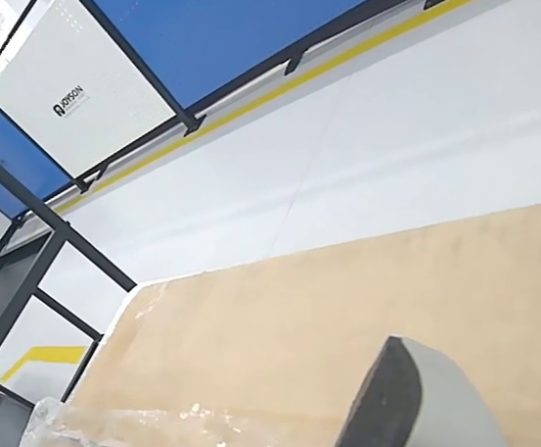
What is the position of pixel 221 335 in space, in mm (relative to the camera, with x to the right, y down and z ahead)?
(-23, 54, 220)

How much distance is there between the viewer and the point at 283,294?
0.218m

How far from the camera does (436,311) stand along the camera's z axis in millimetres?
165

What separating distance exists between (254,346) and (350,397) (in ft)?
0.182

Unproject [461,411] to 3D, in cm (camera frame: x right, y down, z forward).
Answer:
(3.2, 3.2, 8.4)

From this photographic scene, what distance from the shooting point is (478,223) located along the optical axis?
0.187 m

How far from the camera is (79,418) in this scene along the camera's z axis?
0.751 ft

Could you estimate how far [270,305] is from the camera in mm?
217

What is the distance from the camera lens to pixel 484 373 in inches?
5.50

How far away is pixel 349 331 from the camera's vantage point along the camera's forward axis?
0.178 meters

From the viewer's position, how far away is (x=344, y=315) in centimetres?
18.7

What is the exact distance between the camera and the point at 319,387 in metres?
0.165

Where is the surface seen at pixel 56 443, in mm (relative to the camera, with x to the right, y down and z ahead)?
(-116, 121, 227)
